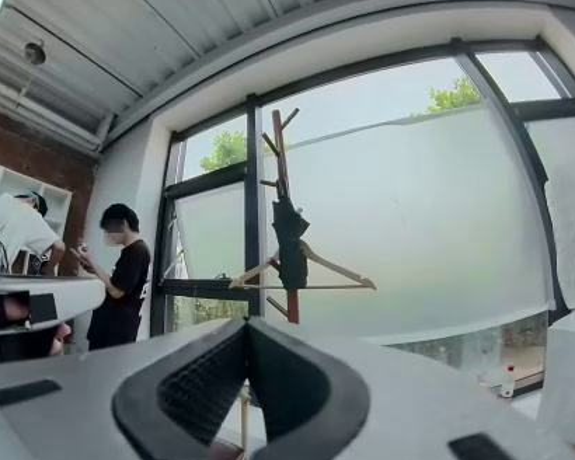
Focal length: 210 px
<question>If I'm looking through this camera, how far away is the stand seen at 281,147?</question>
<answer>Around 68.1 cm.</answer>
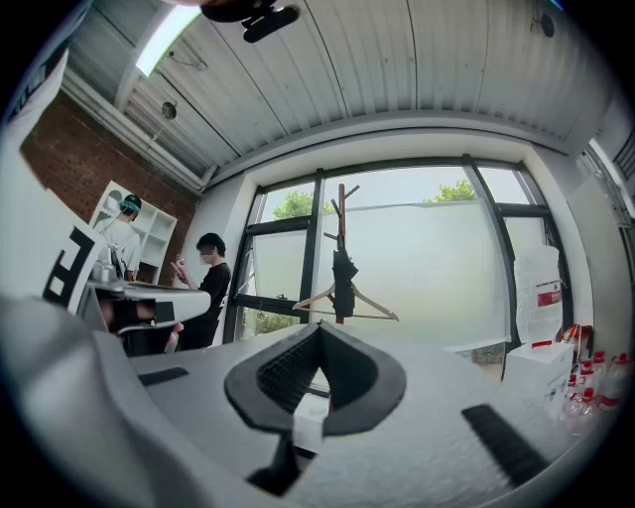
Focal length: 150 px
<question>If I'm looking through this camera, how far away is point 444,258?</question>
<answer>Around 96.0 cm.</answer>
